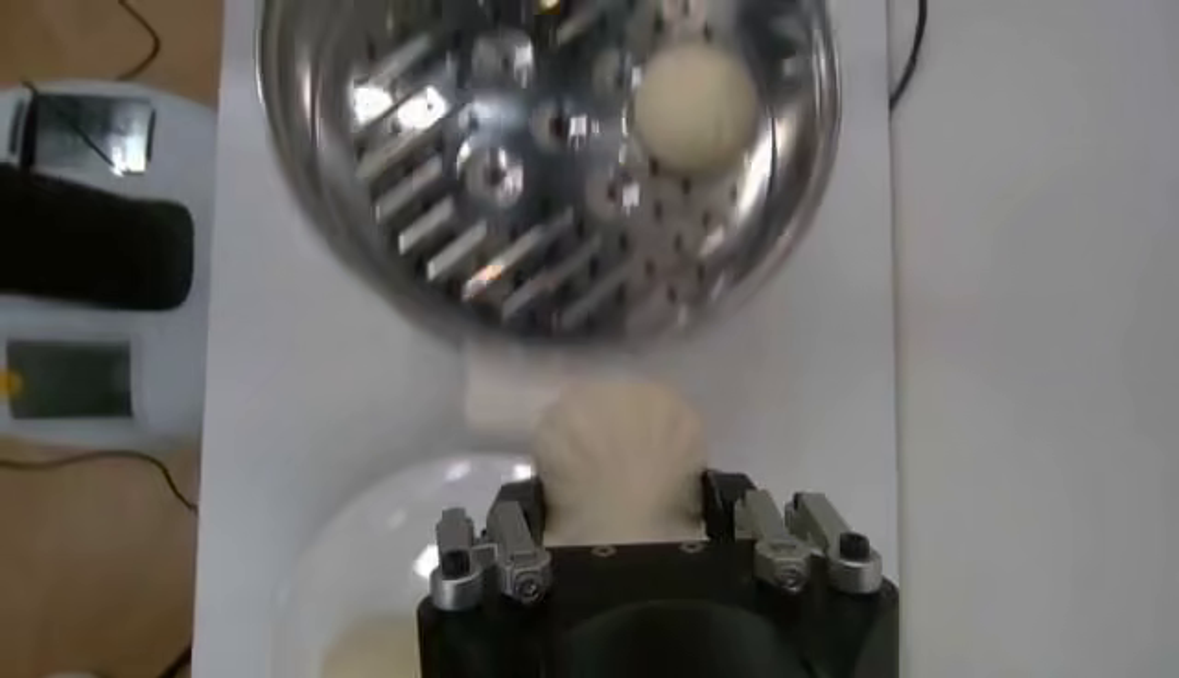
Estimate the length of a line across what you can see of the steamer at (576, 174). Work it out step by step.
True span: about 28.8 cm
Opposite edges: (286, 174), (828, 174)
Span in the image = 828 - 286 = 542 px
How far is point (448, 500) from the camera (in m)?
0.480
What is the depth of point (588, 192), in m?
0.369
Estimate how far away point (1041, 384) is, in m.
0.579
